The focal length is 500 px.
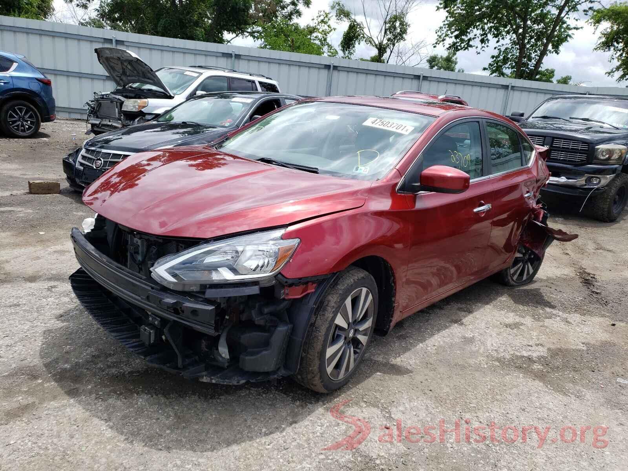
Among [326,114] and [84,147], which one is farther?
[84,147]

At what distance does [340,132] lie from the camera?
354 centimetres

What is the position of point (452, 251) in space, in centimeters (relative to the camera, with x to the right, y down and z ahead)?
(100, 11, 361)

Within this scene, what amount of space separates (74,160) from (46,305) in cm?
329

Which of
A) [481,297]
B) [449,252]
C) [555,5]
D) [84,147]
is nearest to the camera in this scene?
[449,252]

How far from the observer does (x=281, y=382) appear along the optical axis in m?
2.99

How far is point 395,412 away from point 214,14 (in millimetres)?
26213

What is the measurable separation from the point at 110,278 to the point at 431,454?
189 centimetres

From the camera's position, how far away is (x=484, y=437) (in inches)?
107

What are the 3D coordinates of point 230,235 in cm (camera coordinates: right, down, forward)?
(-40, 0, 240)

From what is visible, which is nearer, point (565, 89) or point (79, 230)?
point (79, 230)

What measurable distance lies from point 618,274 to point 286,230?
199 inches

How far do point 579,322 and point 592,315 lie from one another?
0.95 feet

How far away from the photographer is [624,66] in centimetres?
2983

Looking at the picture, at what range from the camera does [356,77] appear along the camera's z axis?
55.0 feet

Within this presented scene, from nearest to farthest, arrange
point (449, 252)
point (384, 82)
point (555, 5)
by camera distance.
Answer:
point (449, 252) → point (384, 82) → point (555, 5)

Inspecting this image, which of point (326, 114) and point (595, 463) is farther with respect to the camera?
point (326, 114)

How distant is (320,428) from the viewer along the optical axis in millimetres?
2625

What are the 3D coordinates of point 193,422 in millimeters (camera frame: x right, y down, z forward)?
(-612, 950, 2553)

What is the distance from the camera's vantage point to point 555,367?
3598mm

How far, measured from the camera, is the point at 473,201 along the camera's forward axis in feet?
12.2

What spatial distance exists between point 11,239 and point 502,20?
28799 mm

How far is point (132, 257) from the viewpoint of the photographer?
2740mm
